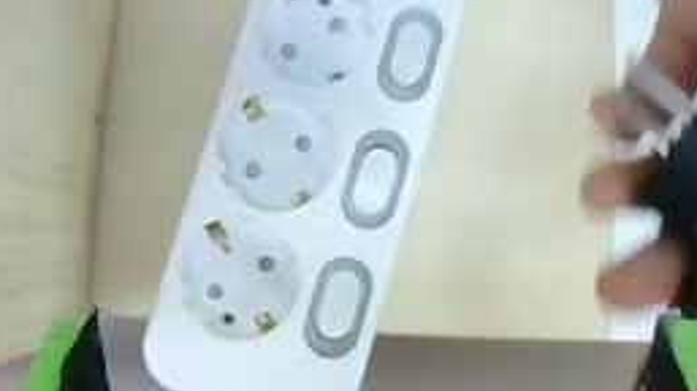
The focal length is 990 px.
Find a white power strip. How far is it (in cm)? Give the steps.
Position in the image: (318, 137)
Edge pixels: (216, 119), (416, 179)
Apparent size = √((416 - 216)² + (179 - 119)²) = 209 px
Physical size ≈ 6.7 cm
Distance = focal length · physical size / apparent size = 990 · 6.7 / 209 = 31.7 cm
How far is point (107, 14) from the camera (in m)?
0.341
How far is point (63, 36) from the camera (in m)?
0.284
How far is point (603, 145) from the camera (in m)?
0.350
